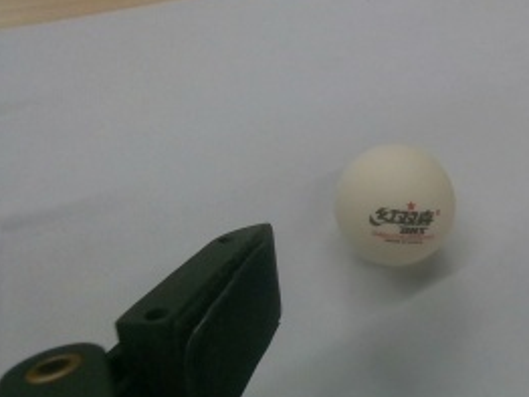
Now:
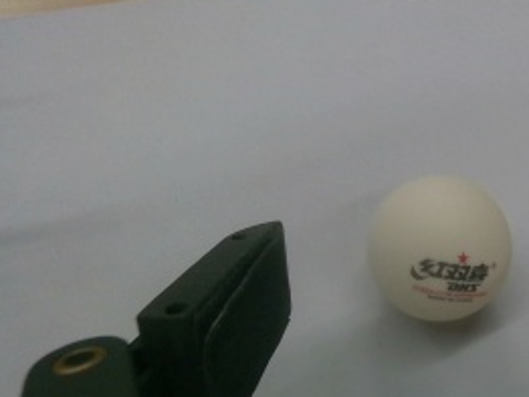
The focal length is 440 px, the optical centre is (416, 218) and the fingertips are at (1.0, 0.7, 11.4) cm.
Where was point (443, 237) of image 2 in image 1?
[394, 190]
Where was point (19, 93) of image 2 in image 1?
[20, 97]
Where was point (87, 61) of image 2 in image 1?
[83, 67]
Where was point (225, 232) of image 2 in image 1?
[213, 233]
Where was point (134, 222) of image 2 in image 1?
[131, 214]
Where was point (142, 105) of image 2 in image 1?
[135, 107]
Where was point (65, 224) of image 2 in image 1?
[68, 216]
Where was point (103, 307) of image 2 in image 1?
[100, 299]
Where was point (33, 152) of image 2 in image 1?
[35, 150]
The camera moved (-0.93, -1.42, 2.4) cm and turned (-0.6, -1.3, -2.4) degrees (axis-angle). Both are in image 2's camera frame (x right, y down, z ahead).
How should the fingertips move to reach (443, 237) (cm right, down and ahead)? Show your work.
Match in image 1: (394, 190)
Lens distortion: small
With the camera's turn undone = (394, 190) rotated by (0.6, 1.3, 2.4) degrees = (405, 185)
Parallax in y = 185 − 237 = -52 px
Pixels from centre = 185 − 218 = -33 px
Depth = (focal length × move down − pixels from centre × move ahead) / parallax = (440 × (-1.42) − (-33) × 2.4) / (-52) = (-624.8 − (-79.2)) / (-52) = -545.6 / (-52) = 10.5 cm
Right of the camera = (x − centre x) × depth / focal length = (443 − 416) × 10.5 / 440 = 0.6 cm
Down from the camera = (y − centre y) × depth / focal length = (237 − 218) × 10.5 / 440 = 0.5 cm
From the fingertips = (right, down, depth) − fingertips = (0.6, 0.5, 10.5) − (1.0, 0.7, 11.4) = (-0.4, -0.2, -0.9) cm
Between the fingers? yes
